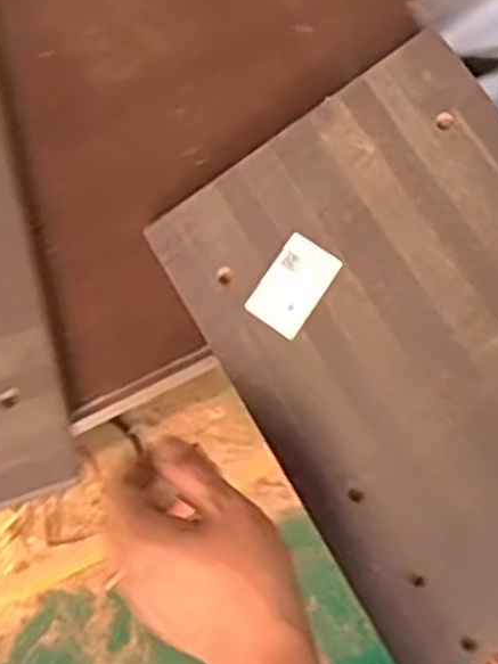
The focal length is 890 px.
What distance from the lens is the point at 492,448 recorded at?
52.0cm

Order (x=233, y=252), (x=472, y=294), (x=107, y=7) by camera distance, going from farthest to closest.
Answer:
(x=107, y=7)
(x=233, y=252)
(x=472, y=294)

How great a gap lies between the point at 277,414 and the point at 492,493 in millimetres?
142

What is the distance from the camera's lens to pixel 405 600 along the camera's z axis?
52.8 centimetres

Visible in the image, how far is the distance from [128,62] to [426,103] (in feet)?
0.79

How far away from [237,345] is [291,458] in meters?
0.08

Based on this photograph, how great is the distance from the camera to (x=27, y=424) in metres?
0.59

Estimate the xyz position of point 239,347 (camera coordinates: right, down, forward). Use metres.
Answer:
(-0.005, 0.010, 0.581)

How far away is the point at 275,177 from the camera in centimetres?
59.2

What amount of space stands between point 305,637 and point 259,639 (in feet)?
0.08

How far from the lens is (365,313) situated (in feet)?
1.83

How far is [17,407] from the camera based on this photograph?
59.7cm

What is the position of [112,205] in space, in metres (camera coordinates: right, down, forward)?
(-0.095, -0.090, 0.637)

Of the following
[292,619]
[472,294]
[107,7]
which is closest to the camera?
[292,619]

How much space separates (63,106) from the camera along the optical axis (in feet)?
2.18

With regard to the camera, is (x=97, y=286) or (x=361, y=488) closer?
(x=361, y=488)

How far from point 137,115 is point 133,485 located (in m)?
0.28

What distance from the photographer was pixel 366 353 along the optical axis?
554 millimetres

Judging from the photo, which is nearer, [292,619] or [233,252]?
[292,619]

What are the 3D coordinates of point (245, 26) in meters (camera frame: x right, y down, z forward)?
(-0.003, -0.236, 0.675)

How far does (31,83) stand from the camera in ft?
2.26

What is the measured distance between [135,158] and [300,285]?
0.539ft

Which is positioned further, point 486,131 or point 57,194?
point 57,194
